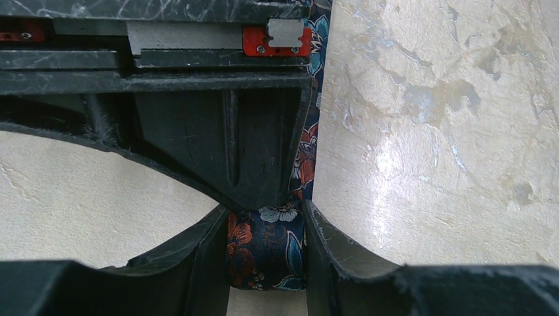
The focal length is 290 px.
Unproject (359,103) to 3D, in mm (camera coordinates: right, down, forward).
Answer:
(46, -33, 171)

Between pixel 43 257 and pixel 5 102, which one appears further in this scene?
pixel 43 257

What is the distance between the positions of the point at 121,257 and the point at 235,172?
9.5cm

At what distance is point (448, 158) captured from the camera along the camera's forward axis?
164mm

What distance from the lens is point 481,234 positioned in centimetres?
15.6

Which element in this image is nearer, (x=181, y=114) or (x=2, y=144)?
(x=181, y=114)

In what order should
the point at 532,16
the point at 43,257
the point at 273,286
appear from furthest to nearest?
the point at 532,16 → the point at 43,257 → the point at 273,286

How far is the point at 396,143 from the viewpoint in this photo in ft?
0.544

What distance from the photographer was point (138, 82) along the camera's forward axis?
0.071m

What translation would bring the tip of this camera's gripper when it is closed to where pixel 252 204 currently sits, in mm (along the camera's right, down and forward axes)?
(-5, -5, -29)

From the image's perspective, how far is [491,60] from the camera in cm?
17.8

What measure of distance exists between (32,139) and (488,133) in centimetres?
26.7

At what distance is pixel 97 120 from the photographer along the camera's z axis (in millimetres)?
79

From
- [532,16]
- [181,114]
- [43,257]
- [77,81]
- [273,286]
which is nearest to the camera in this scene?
[77,81]

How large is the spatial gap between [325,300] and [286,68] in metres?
0.062

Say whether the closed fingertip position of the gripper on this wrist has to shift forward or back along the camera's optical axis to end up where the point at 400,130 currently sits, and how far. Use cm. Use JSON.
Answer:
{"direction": "forward", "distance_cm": 1.9}

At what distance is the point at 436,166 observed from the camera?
163 millimetres

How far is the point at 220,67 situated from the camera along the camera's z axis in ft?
0.256

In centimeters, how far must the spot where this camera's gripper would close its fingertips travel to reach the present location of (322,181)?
3.4

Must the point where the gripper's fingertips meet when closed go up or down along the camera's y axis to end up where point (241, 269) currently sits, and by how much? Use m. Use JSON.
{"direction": "down", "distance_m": 0.023}

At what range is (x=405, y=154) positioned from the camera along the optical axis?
0.165 m

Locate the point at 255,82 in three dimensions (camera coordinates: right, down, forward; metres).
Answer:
(-0.008, -0.021, 0.078)

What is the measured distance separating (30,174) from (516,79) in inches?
11.58

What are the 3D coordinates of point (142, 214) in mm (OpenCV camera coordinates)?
(-77, 30, 155)

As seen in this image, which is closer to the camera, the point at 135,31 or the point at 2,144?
the point at 135,31

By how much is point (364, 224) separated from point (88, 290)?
138mm

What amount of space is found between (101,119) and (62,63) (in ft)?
0.058
